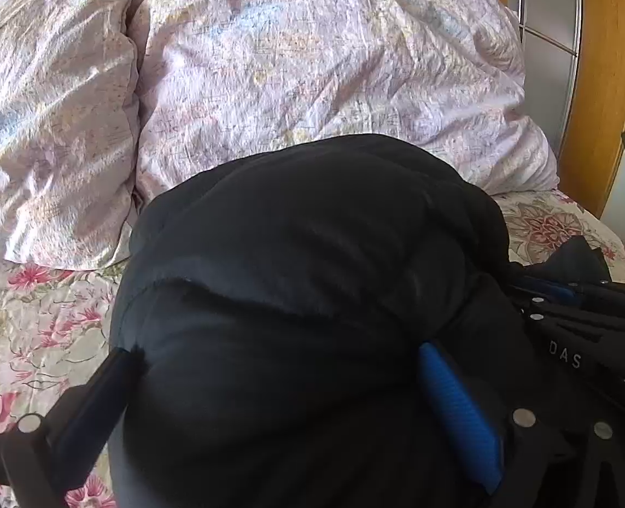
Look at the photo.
Please compute the straight-line distance between the surface at <386, 229> and the surface at <28, 45>.
0.372 m
What depth does the camera see the surface at <386, 229> at?
0.115 m
Can you tell me which is farther away, the surface at <28, 45> or the surface at <298, 203>?
The surface at <28, 45>
whether the surface at <10, 366> is farther from the viewer than the surface at <92, 19>
No
Find the depth of the surface at <31, 290>.
0.237 m
Give me the depth of the surface at <240, 466>.
0.076 m
